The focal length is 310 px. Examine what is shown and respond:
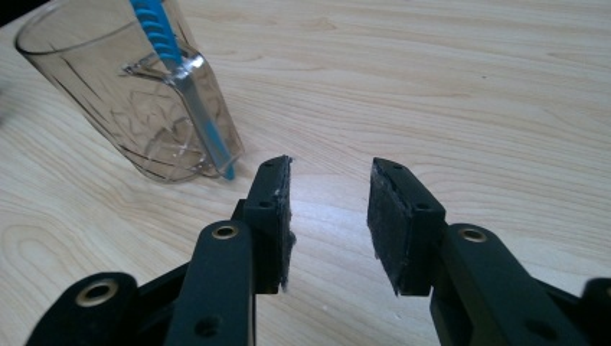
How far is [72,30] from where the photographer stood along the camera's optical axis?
0.174 meters

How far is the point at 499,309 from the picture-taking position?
5.1 cm

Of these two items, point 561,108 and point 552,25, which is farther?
point 552,25

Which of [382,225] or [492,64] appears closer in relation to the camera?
[382,225]

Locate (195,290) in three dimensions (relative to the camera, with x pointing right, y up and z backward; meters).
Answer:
(-0.019, -0.021, -0.055)

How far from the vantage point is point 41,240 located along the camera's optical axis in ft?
0.659

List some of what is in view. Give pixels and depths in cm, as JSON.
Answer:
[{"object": "mug", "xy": [108, 94], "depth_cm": 14.7}, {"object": "toothbrush", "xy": [211, 131], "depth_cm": 16.1}]

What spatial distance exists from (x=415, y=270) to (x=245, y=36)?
0.304 m

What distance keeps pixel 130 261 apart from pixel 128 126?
78mm

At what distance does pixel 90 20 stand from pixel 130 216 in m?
0.118

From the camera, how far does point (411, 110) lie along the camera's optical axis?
0.707 ft

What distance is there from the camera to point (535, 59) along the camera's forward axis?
8.89 inches

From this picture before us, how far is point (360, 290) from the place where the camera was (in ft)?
0.485

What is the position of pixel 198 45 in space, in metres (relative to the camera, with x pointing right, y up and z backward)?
(-0.111, 0.133, -0.325)

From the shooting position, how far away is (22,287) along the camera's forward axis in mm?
181

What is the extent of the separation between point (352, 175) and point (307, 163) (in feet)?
0.099

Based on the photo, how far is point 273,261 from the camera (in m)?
0.078
